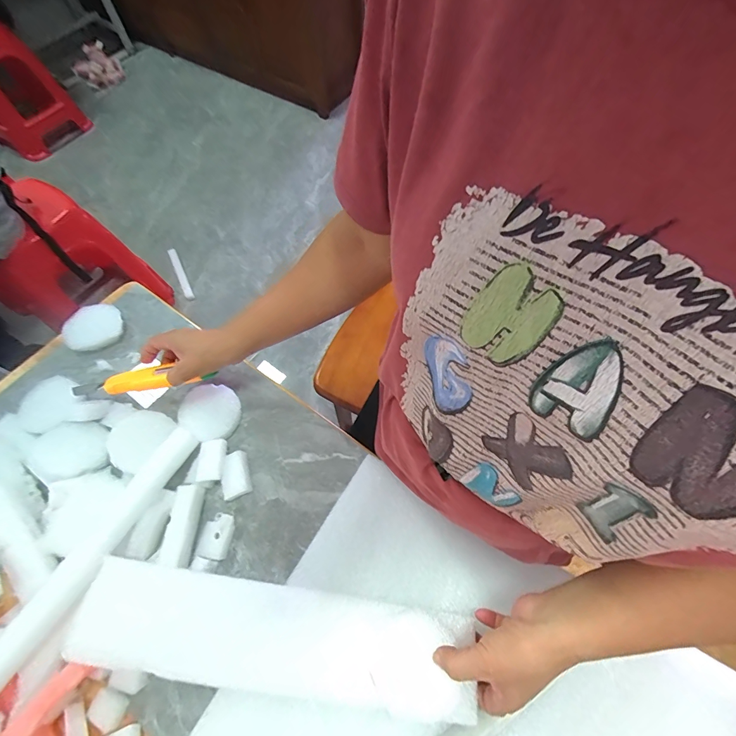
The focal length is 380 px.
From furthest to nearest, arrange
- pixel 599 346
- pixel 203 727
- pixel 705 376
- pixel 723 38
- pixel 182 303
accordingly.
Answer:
pixel 182 303 > pixel 203 727 > pixel 599 346 > pixel 705 376 > pixel 723 38

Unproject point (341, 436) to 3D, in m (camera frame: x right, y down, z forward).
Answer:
(-0.035, 0.091, 0.500)

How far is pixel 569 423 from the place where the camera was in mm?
180

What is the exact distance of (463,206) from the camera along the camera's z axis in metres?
0.173

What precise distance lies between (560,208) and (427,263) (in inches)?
2.46

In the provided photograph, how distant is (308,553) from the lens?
42.0 cm

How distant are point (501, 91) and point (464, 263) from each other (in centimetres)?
6.7

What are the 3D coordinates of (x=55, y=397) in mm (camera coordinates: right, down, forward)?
(-431, 41, 519)

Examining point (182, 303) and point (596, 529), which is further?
point (182, 303)

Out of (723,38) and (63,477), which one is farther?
(63,477)

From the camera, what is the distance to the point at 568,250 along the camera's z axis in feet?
0.504

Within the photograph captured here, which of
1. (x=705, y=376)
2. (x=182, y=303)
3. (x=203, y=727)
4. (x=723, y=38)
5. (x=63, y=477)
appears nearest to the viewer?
(x=723, y=38)

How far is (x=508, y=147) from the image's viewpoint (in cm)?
15.5

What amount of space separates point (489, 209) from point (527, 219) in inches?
0.69

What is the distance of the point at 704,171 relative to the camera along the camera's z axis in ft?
0.400

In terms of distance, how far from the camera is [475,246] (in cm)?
17.3

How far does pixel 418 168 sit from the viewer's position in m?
0.190

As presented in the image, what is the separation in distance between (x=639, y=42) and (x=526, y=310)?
0.094m

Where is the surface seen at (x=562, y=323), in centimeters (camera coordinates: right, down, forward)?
(8.6, -2.0, 16.6)

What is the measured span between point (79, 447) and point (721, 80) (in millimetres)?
629

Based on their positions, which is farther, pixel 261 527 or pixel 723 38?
pixel 261 527

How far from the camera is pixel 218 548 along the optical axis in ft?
1.421

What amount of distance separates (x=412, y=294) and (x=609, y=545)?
0.168 m
